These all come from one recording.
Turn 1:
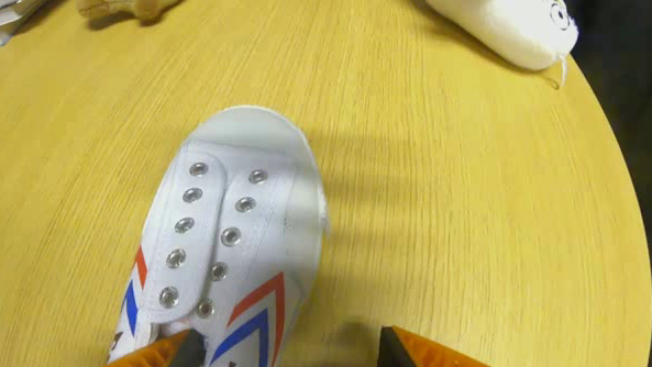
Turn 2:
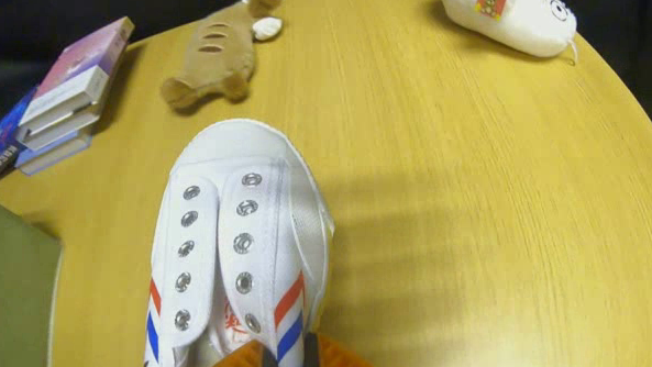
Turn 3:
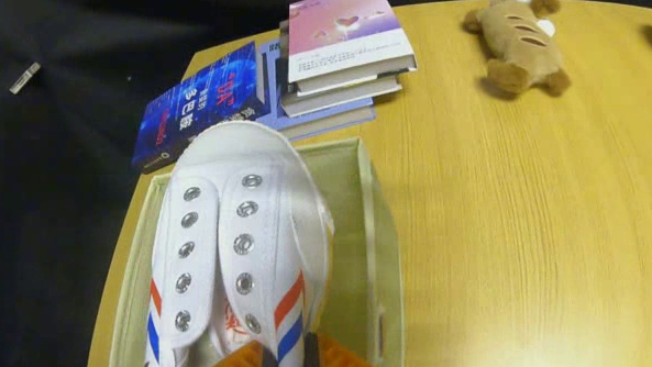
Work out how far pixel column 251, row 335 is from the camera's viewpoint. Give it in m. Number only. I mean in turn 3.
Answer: 0.128
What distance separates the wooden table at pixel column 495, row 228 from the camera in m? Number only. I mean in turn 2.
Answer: 0.269
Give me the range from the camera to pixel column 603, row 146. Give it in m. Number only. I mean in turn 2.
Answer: 0.286
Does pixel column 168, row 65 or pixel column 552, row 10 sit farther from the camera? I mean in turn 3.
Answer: pixel column 168, row 65
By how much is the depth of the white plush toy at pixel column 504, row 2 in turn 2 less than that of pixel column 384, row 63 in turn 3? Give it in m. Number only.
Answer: 0.111
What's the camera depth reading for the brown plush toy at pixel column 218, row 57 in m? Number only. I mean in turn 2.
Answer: 0.409
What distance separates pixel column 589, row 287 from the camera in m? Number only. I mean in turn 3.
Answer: 0.274
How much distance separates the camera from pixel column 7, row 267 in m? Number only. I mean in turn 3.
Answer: 0.568
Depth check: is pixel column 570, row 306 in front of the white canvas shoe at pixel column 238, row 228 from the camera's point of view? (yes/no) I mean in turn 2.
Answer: No
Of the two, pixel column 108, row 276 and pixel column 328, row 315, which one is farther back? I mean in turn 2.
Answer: pixel column 108, row 276
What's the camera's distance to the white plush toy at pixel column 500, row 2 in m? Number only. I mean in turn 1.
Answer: 0.250
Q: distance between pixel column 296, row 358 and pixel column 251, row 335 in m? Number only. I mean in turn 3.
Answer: 0.021
